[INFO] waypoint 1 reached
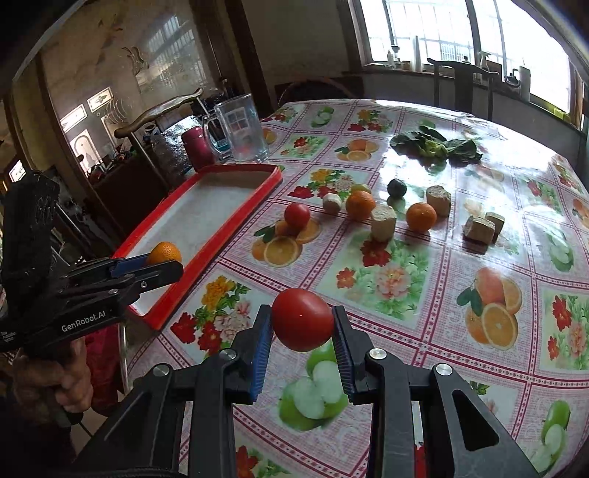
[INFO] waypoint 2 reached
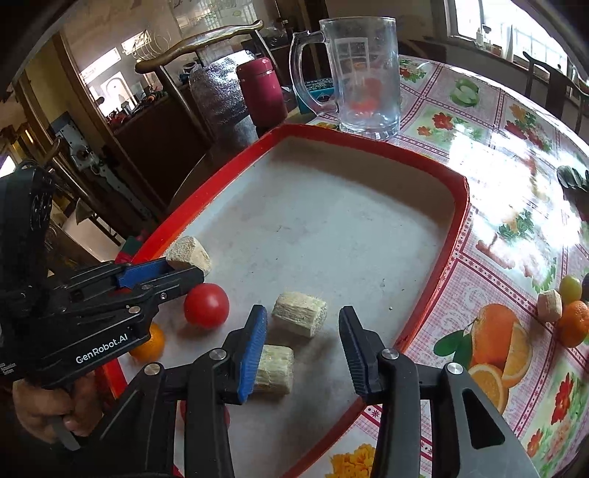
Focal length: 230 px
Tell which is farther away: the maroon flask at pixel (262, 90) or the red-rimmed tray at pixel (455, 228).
maroon flask
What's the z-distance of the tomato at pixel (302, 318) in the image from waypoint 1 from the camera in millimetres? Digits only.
103
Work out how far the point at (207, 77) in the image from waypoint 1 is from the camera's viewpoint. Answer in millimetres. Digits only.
1243
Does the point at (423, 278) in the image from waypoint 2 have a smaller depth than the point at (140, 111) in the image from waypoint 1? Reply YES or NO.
YES
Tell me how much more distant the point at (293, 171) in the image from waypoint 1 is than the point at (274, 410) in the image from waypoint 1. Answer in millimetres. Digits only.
240
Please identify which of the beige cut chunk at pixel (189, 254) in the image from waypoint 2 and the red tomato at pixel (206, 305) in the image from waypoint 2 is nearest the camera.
red tomato
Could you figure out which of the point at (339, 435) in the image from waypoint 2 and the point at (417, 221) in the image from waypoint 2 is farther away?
point at (417, 221) in the image from waypoint 2
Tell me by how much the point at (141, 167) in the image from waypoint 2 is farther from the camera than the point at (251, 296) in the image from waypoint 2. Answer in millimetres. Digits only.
661
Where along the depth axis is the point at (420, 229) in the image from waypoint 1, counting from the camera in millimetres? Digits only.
224
